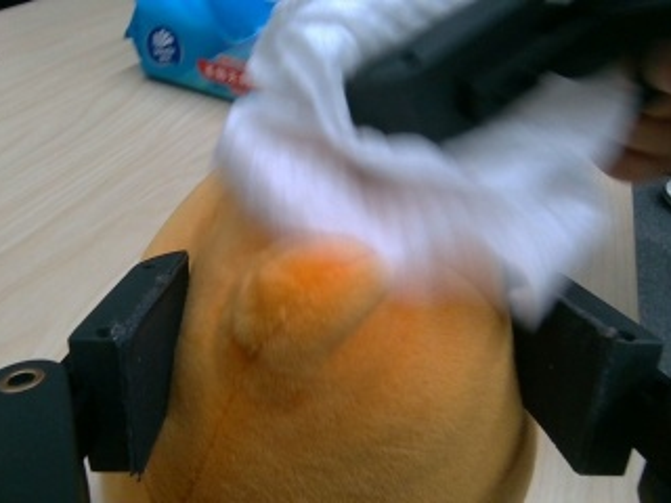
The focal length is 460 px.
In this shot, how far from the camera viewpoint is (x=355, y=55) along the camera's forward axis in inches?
3.03

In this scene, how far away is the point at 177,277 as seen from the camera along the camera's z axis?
0.081 metres

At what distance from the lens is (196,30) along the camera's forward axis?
0.313 m

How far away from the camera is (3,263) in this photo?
8.25 inches

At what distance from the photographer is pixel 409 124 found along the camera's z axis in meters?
0.082

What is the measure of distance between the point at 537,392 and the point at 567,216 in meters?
0.035

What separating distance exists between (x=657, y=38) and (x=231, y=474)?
107 millimetres

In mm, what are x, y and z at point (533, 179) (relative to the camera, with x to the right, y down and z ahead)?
(38, -14, 92)

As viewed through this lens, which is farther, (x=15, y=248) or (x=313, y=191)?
(x=15, y=248)

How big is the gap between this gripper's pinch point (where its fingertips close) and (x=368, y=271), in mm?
46

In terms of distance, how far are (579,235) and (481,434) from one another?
4.5 cm

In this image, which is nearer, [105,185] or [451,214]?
[451,214]

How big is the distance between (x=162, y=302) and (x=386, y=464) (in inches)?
1.74

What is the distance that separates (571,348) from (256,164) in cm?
6.2

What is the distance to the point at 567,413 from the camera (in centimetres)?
7.6

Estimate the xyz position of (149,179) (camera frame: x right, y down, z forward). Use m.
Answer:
(-0.112, -0.044, 0.266)

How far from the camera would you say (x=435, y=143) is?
0.087 metres

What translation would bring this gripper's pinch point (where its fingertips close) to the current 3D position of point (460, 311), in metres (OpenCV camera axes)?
(0.020, 0.002, -0.038)

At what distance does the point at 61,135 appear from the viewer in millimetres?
292

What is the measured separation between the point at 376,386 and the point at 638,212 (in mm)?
1553

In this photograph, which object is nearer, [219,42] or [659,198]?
[219,42]

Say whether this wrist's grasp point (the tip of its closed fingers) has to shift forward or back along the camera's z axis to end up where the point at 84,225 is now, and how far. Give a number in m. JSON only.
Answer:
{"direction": "forward", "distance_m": 0.119}

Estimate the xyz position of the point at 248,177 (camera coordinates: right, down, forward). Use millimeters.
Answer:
(-17, -14, 87)

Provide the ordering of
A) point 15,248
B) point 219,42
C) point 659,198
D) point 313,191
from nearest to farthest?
point 313,191, point 15,248, point 219,42, point 659,198

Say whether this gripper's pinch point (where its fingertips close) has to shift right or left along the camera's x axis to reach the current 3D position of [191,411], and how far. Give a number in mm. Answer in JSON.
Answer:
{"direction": "left", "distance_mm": 25}

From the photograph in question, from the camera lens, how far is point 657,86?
4.22 inches

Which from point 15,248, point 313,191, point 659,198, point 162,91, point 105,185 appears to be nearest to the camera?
point 313,191
